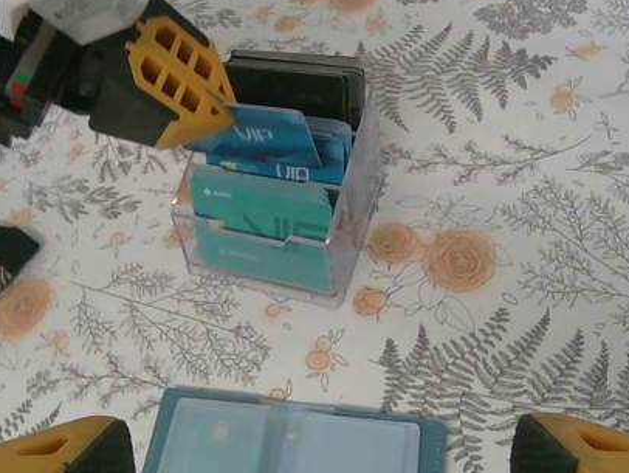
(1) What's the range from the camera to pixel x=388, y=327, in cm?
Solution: 34.2 cm
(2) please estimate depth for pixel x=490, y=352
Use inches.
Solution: 12.6 in
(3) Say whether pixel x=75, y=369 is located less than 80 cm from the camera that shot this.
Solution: yes
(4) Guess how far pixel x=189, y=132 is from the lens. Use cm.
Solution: 29.4 cm
